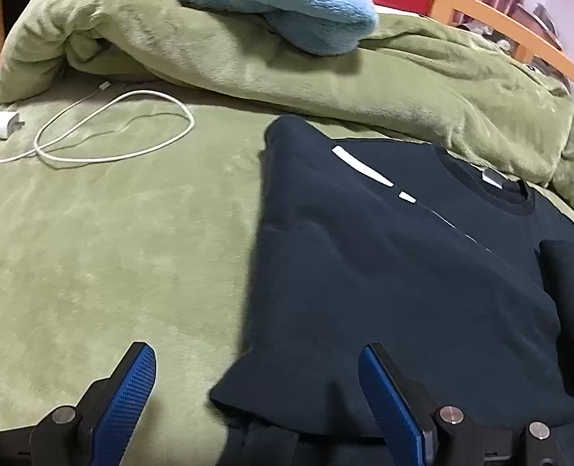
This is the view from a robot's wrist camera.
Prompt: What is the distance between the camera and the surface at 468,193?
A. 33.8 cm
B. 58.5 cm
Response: A

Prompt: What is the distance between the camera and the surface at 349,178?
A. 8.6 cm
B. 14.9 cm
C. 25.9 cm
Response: C

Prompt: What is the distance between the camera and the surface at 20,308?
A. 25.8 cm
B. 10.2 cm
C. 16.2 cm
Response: C

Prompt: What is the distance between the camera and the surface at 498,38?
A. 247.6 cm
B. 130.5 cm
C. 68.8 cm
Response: B

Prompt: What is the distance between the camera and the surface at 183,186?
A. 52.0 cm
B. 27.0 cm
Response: B

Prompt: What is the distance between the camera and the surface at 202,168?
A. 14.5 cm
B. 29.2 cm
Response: B

